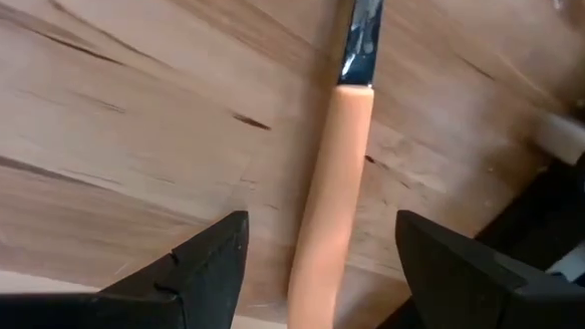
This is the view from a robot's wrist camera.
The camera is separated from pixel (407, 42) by 0.09 m.
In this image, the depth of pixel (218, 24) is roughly 0.07 m.
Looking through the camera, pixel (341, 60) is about 0.08 m away.
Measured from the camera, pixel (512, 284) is 0.06 m away.
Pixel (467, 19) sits 0.08 m from the camera.
